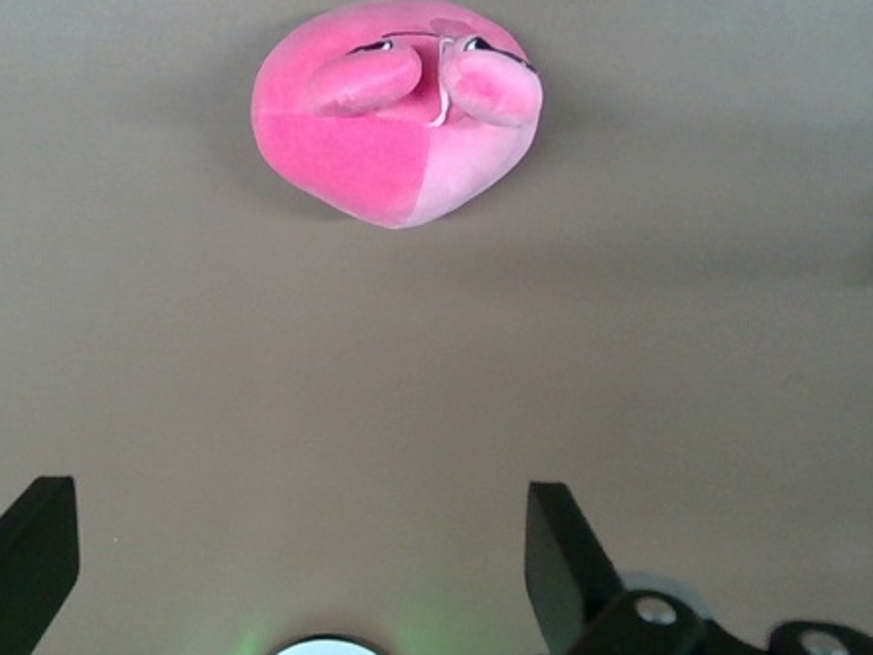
1. Would the pink toy remain out ahead of the end effector after it moves 0.11 meters forward?
Yes.
2. Please say if the pink toy is on the left or right of the tool.
right
3. Which direction along the image's vertical axis must the gripper shift to point at the pink toy?
up
